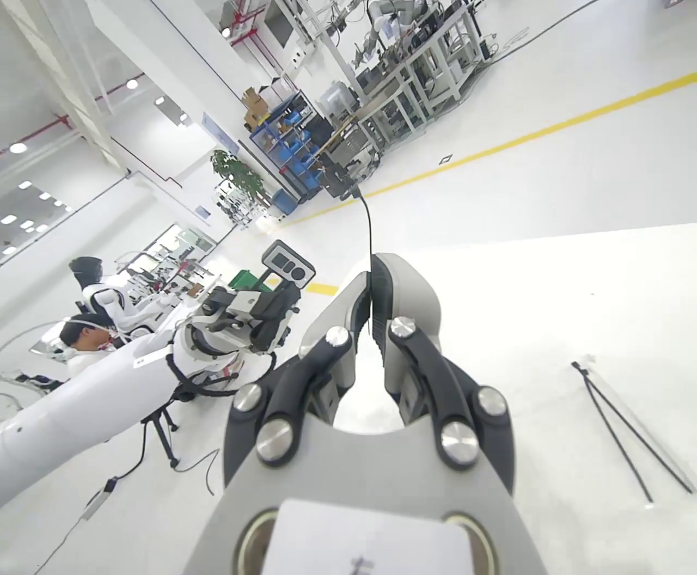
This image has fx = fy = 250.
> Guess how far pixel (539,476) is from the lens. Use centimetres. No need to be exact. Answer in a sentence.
Its depth is about 22 cm.
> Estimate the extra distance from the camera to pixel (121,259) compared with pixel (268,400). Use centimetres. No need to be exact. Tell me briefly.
About 526 cm further away.
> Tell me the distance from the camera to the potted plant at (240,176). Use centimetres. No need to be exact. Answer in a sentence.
The camera is 514 cm from the potted plant at (240,176).
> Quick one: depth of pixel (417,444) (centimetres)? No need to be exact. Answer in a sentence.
I'd say 6 cm.
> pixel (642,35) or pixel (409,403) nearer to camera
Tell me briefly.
Pixel (409,403), it seems.
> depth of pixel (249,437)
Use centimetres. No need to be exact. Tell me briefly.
Around 6 cm.
